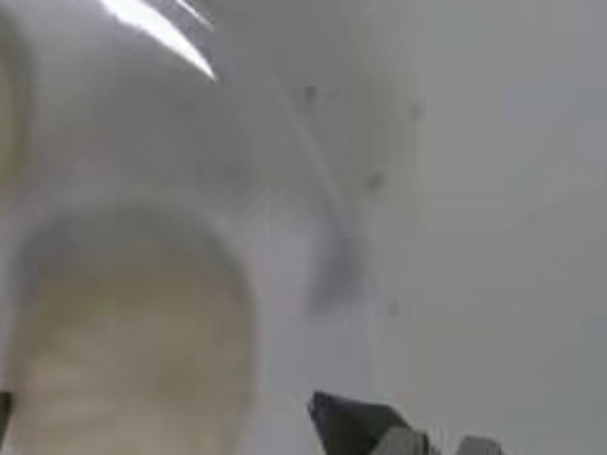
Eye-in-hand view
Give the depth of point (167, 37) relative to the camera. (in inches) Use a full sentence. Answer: In this image, the depth of point (167, 37) is roughly 10.0 in.
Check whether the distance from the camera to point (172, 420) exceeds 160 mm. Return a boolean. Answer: True
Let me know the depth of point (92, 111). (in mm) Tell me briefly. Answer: Point (92, 111) is at a depth of 242 mm.
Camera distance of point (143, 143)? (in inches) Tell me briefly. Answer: Point (143, 143) is at a depth of 9.8 in.
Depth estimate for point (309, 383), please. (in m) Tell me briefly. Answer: The camera is separated from point (309, 383) by 0.276 m.
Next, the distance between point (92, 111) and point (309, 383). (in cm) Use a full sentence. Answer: The segment joining point (92, 111) and point (309, 383) has a length of 11.7 cm.
